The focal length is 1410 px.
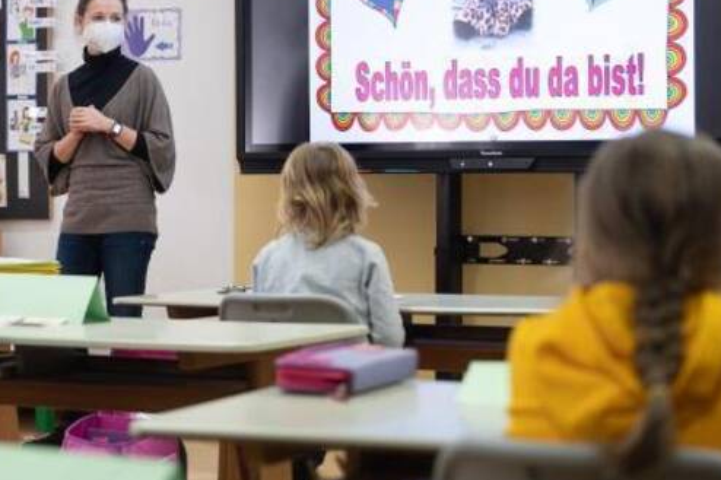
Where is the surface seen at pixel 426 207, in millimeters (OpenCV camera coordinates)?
(235, -114, 5000)

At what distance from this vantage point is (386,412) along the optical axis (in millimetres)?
1704

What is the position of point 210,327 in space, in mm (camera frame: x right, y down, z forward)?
(-299, 175, 2839)

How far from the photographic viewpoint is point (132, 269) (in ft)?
15.0

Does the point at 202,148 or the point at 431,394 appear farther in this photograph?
the point at 202,148

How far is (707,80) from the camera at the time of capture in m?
4.34

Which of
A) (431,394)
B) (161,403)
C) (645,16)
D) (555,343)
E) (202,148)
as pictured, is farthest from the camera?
(202,148)

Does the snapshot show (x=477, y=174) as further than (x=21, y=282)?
Yes

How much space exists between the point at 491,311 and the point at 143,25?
99.0 inches

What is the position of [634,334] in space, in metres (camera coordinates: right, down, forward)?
(0.25, 0.09, 1.30)

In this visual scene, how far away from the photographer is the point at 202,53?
531cm

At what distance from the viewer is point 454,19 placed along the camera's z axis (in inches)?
185

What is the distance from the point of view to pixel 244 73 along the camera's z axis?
16.2ft

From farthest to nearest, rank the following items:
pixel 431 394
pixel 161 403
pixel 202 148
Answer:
pixel 202 148, pixel 161 403, pixel 431 394

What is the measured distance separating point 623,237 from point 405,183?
3.68 m

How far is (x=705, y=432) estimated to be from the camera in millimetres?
1297

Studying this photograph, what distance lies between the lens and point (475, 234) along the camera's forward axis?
4883 millimetres

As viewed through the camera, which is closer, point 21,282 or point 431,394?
point 431,394

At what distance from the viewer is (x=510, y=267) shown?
16.1ft

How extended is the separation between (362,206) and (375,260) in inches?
5.7

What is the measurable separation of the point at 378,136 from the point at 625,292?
350cm

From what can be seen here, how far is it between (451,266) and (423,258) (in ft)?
1.04

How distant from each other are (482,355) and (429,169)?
118 centimetres
